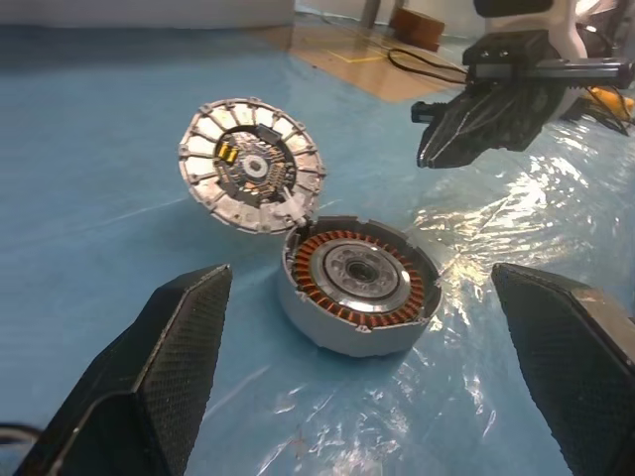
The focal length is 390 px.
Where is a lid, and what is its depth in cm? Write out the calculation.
Location: (250, 163)
Endpoints: (185, 133), (316, 198)
Span in the image = sqrt((316 - 185)^2 + (198 - 133)^2) = 146 px
True span ≈ 8.9 cm
Depth = focal length * true span / span in the image = 390 * 8.9 / 146 = 23.8 cm
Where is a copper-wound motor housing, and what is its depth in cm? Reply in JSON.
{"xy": [360, 290], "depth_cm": 21.8}
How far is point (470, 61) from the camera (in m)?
0.221
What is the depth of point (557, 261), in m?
0.357
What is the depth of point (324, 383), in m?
0.206
